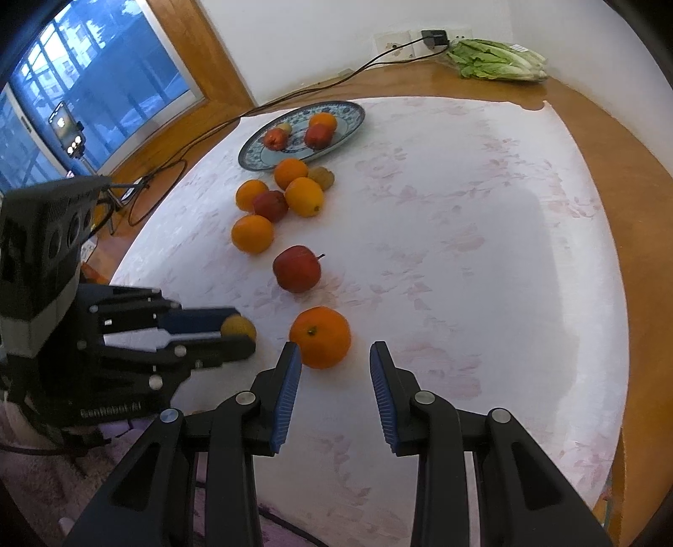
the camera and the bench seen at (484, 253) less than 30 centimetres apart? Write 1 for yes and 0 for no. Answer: 1
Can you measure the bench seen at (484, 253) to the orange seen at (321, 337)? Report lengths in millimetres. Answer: Best guess: 121 millimetres.
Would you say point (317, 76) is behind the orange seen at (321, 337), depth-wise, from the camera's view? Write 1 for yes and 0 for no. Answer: 1
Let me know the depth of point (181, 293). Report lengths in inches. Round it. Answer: Around 9 inches.
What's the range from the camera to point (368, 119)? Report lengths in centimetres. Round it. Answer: 30 centimetres.
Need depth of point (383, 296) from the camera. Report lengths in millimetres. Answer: The camera is 167 millimetres from point (383, 296).
